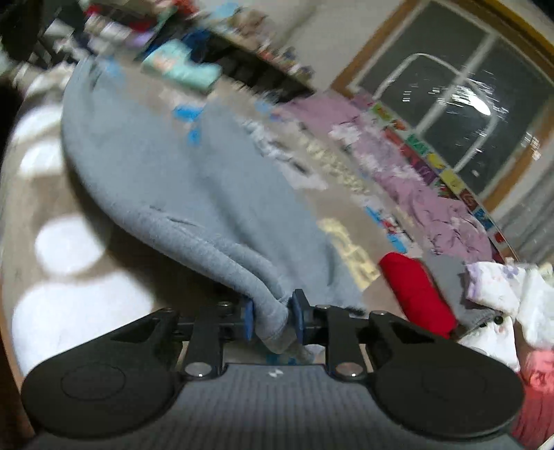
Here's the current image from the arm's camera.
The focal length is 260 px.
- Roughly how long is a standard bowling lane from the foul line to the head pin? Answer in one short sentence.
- It is 60 feet, or about 18.3 metres, long.
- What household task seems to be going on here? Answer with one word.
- Folding
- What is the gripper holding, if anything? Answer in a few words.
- The edge of a grey-blue cloth
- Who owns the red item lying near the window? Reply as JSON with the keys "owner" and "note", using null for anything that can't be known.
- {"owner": null, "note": "I can't tell who owns it from a photo."}
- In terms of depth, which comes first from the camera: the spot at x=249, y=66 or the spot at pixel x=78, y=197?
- The spot at pixel x=78, y=197
